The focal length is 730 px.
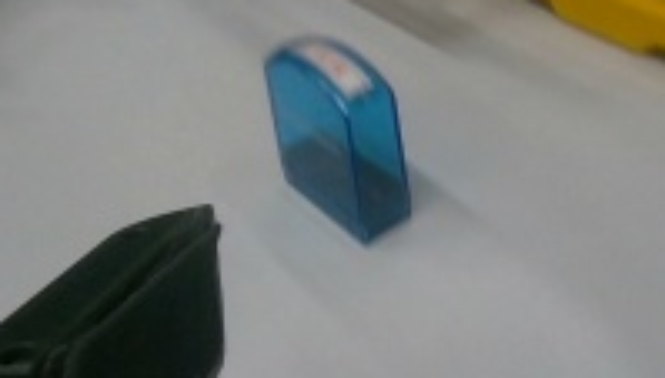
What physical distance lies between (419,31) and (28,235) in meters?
0.20

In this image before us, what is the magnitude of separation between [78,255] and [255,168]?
2.75 inches

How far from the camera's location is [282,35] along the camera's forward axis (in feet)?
1.23

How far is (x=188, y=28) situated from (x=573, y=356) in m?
0.27

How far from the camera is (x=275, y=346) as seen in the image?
0.22 m

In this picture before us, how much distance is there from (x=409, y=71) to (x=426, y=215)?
0.323 ft

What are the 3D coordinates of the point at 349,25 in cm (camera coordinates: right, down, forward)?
(1.0, -8.3, 37.5)

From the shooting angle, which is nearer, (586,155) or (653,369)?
(653,369)

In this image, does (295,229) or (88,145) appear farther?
(88,145)

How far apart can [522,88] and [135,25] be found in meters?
0.21

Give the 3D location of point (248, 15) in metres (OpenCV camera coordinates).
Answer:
(-0.041, -0.091, 0.395)

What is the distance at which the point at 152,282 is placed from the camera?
7.4 cm

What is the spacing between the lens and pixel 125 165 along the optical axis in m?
0.30

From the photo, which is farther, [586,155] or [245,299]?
[586,155]

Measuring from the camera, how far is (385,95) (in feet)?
0.74

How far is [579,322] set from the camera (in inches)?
8.34

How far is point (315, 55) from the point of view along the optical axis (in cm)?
23.4

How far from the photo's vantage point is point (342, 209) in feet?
0.82

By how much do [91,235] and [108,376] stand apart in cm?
21.8

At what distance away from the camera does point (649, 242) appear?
0.23 metres

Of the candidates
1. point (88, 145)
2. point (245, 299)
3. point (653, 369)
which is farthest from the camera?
point (88, 145)

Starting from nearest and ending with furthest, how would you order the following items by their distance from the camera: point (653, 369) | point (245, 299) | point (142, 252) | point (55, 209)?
point (142, 252) → point (653, 369) → point (245, 299) → point (55, 209)

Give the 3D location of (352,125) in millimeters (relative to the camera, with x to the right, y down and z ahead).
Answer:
(7, -19, 222)
